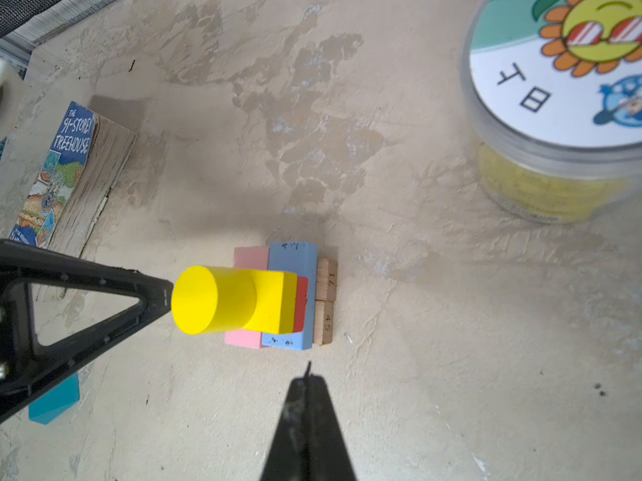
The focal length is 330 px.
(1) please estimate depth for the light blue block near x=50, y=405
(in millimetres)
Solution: Approx. 309 millimetres.
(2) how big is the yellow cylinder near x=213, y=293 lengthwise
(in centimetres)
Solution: Approx. 4.1 centimetres.
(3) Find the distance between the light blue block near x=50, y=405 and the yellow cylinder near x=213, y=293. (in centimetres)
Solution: Approx. 28.6 centimetres.
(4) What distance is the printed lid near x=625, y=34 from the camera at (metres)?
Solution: Approx. 0.102 metres.
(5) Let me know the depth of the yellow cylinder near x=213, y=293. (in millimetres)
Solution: Approx. 153 millimetres.
